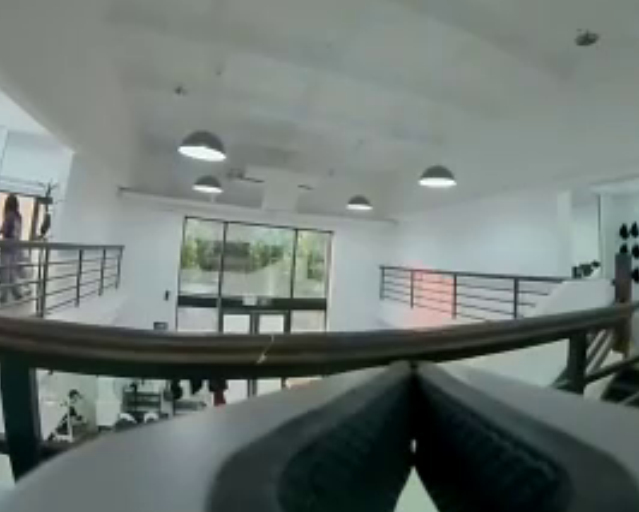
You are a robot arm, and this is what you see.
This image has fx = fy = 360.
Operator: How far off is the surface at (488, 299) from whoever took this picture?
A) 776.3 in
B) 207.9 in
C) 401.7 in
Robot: B) 207.9 in
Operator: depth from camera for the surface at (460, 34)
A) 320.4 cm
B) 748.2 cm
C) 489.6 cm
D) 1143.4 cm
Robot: A) 320.4 cm
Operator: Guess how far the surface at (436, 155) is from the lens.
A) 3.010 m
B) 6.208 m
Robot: B) 6.208 m
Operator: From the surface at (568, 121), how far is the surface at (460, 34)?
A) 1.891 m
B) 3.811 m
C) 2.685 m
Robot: A) 1.891 m
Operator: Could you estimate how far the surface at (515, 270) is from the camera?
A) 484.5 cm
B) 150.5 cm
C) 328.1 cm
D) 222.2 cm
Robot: A) 484.5 cm
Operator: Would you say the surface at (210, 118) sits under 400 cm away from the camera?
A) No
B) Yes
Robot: A) No
